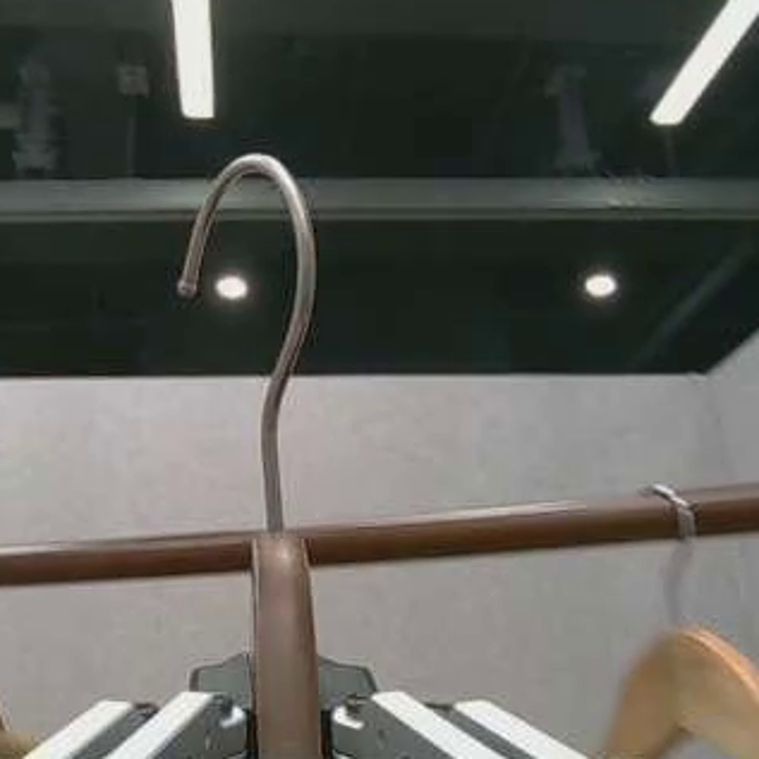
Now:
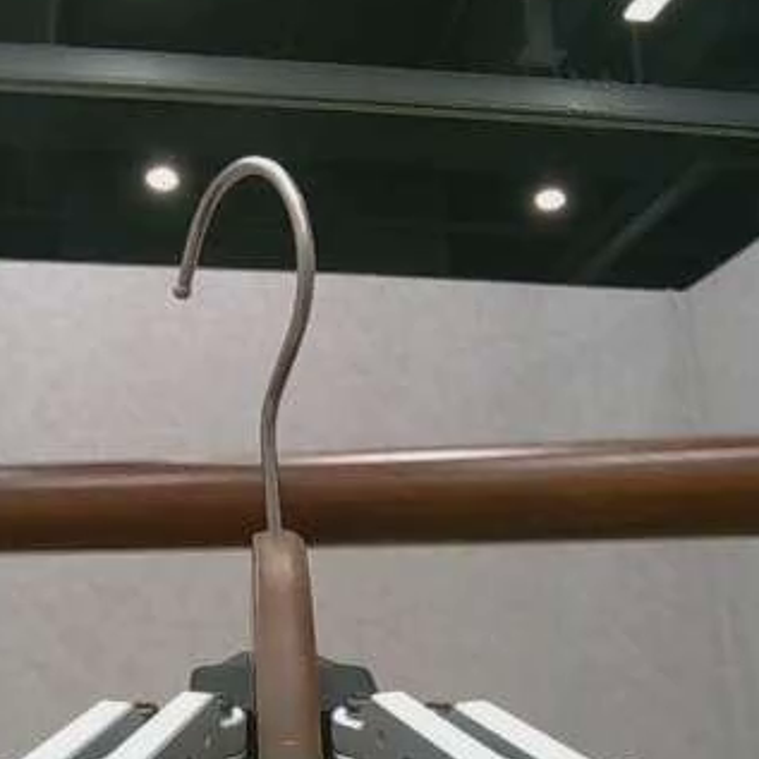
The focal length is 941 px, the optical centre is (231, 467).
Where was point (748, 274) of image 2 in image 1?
[756, 358]
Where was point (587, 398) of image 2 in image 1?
[621, 475]
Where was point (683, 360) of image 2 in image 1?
[709, 436]
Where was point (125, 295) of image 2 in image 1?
[203, 402]
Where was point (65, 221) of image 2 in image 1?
[146, 333]
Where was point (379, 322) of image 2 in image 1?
[428, 415]
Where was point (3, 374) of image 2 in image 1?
[101, 475]
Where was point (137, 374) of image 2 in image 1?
[216, 470]
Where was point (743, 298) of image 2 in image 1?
[756, 378]
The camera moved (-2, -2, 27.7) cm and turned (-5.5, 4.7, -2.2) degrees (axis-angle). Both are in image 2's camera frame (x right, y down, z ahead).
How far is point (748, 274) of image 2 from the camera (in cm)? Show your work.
In image 1: (756, 358)
Lens distortion: small
Corrected for the turn = (756, 358) rotated by (5.5, -4.7, 2.2) degrees = (671, 290)
Parallax in x = 671 − 748 = -77 px
Pixels from centre = 671 − 231 = 440 px
Depth = (focal length × move right − pixels from centre × move ahead) ÷ parallax = (941 × (-2) − 440 × 27.7) ÷ (-77) = (-1882 − 12188) ÷ (-77) = -14070 ÷ (-77) = 182.7 cm
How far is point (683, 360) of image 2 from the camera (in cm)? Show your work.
In image 1: (709, 436)
Lens distortion: small
Corrected for the turn = (709, 436) rotated by (5.5, -4.7, 2.2) degrees = (621, 364)
Parallax in x = 621 − 683 = -62 px
Pixels from centre = 621 − 231 = 390 px
Depth = (focal length × move right − pixels from centre × move ahead) ÷ parallax = (941 × (-2) − 390 × 27.7) ÷ (-62) = (-1882 − 10803) ÷ (-62) = -12685 ÷ (-62) = 204.6 cm
